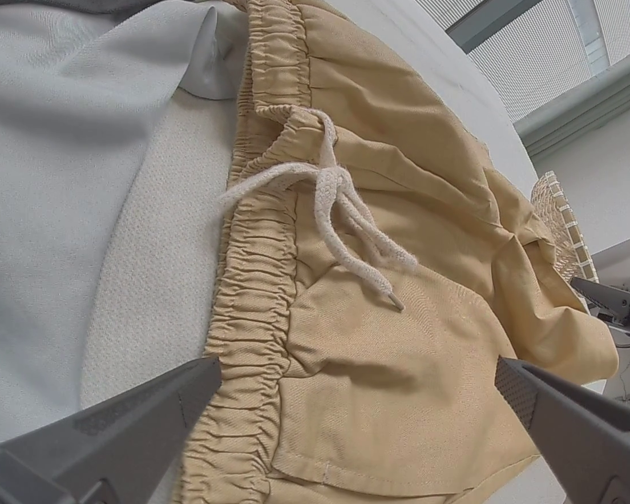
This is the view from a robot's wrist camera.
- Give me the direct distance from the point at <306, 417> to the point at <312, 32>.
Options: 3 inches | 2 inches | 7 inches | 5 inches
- 7 inches
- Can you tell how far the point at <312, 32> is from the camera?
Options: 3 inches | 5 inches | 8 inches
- 5 inches
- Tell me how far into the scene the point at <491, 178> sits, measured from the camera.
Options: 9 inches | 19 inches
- 9 inches
